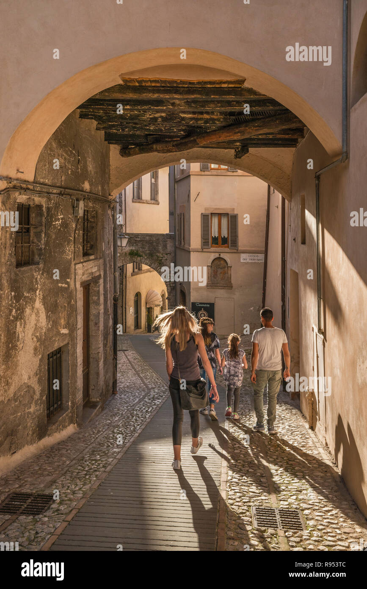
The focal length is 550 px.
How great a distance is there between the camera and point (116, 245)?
11.7 metres

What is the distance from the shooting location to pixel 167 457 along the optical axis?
6508mm

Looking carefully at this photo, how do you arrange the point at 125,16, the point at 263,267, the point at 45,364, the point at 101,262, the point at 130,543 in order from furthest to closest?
the point at 263,267, the point at 101,262, the point at 45,364, the point at 125,16, the point at 130,543

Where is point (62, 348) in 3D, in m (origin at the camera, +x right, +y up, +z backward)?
(-1.77, -0.80, -8.15)

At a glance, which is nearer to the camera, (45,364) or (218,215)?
(45,364)

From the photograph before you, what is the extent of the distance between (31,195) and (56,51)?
1589 millimetres

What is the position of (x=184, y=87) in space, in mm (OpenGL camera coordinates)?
(16, 2605, -6965)

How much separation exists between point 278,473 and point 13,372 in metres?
3.11

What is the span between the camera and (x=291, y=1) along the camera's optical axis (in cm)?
554

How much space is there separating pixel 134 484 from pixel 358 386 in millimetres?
2417

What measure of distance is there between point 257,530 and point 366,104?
3615mm

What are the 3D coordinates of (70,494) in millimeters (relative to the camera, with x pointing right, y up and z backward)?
(-1077, -1907, -5281)

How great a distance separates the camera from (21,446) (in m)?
6.43

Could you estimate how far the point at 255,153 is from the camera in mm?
11234

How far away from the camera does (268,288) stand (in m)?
18.2

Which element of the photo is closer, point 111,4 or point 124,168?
point 111,4

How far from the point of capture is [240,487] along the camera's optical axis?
18.0 feet

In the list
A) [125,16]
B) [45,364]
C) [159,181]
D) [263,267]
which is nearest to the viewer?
[125,16]

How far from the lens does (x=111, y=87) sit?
7031 millimetres

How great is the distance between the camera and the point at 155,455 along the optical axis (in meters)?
6.61

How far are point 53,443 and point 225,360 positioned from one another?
2.78 metres

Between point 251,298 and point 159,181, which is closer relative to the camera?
point 251,298
